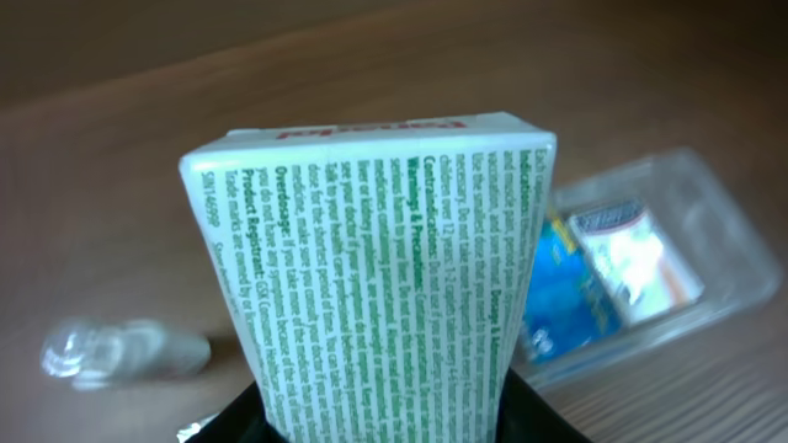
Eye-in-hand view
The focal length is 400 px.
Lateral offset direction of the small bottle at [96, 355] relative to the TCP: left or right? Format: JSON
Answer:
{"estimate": "left"}
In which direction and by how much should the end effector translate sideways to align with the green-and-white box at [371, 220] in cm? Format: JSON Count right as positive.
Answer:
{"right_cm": -0.2}
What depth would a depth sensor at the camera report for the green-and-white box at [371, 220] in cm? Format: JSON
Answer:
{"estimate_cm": 5.6}
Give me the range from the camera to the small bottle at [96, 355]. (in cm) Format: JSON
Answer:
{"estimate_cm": 23.7}
